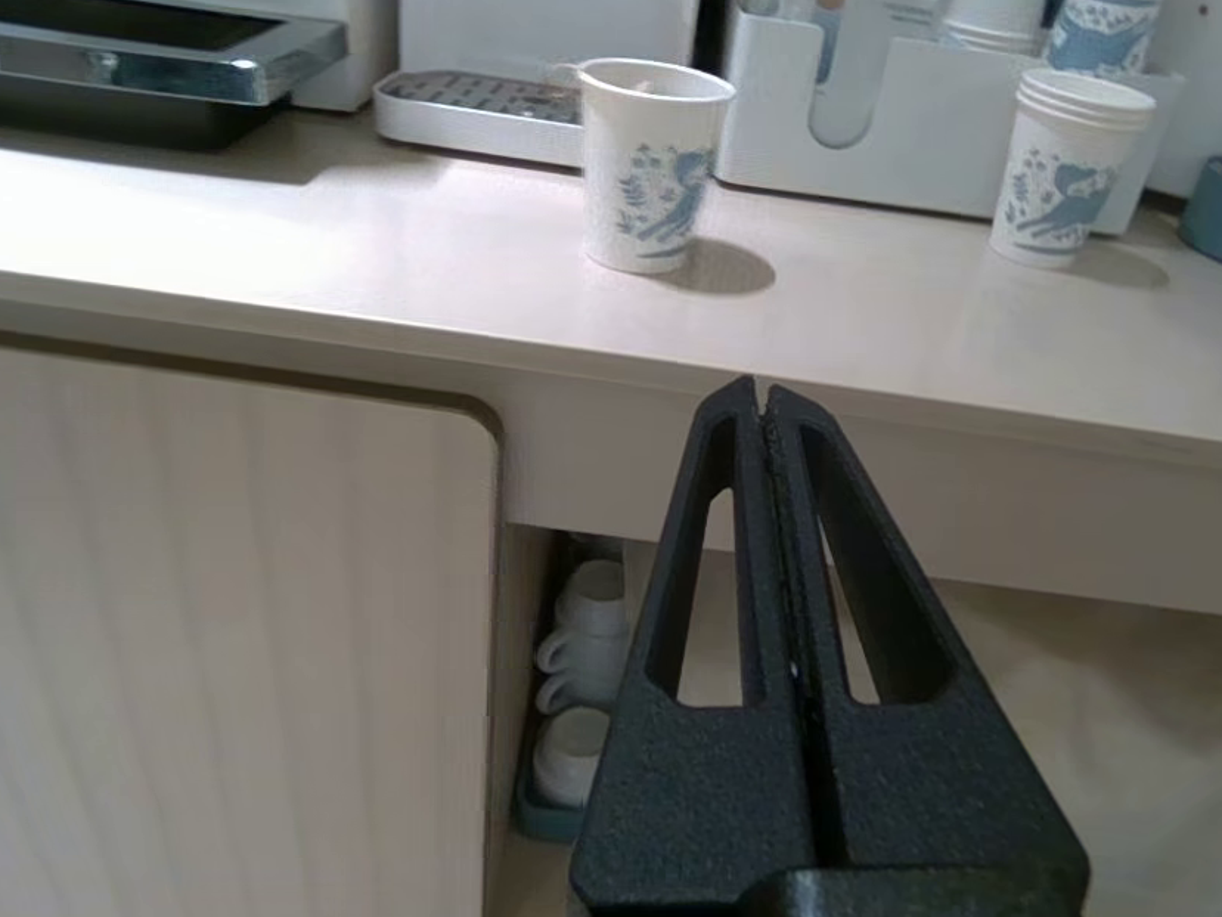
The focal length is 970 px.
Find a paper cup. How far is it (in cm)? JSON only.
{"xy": [654, 107], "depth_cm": 43.2}
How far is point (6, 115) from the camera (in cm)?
52.9
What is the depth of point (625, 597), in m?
0.757
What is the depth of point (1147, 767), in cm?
70.6
